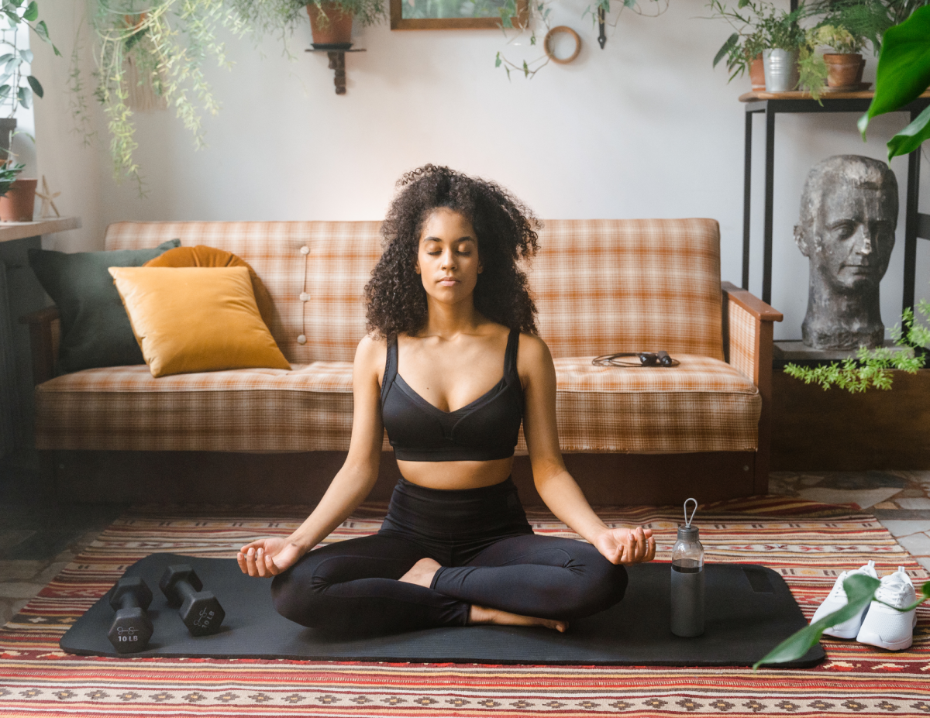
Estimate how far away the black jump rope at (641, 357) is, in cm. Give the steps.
Opposite edges: (592, 360), (678, 360)
Physical size ~ 26.5 cm
Size in the image = 678 - 592 = 86 px
Focal length ~ 880 px
Depth = focal length * physical size / size in the image = 880 * 26.5 / 86 = 271.2 cm
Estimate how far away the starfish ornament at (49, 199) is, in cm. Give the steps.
Opposite edges: (45, 175), (45, 217)
Physical size ~ 14.3 cm
Size in the image = 217 - 175 = 42 px
Depth = focal length * physical size / size in the image = 880 * 14.3 / 42 = 299.6 cm
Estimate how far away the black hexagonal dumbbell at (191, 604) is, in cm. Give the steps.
Opposite edges: (168, 566), (215, 632)
Physical size ~ 16.7 cm
Size in the image = sqrt((215 - 168)**2 + (632 - 566)**2) = 81 px
Depth = focal length * physical size / size in the image = 880 * 16.7 / 81 = 181.4 cm
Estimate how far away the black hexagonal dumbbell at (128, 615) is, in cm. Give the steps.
Opposite edges: (130, 577), (130, 652)
Physical size ~ 14.9 cm
Size in the image = 652 - 577 = 75 px
Depth = focal length * physical size / size in the image = 880 * 14.9 / 75 = 174.8 cm
